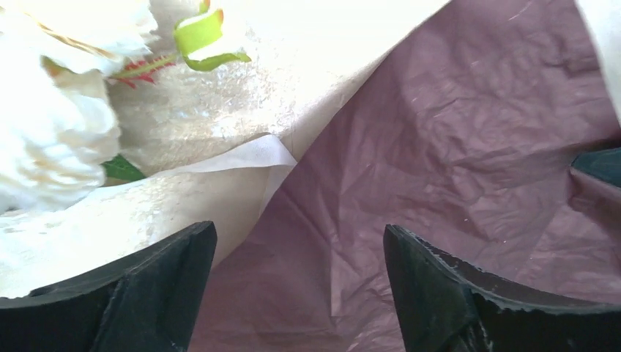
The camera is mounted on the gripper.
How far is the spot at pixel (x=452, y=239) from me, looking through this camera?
The camera is 29.8 cm from the spot at pixel (x=452, y=239).
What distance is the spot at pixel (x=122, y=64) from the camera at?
Roughly 13.5 cm.
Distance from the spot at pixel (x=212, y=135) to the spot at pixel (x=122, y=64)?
roughly 7.2 cm
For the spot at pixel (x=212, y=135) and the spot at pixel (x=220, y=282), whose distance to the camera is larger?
Probably the spot at pixel (x=220, y=282).
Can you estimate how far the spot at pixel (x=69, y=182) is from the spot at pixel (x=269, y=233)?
My estimate is 12.7 cm.
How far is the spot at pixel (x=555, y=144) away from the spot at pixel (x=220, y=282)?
I'd say 32.5 cm.
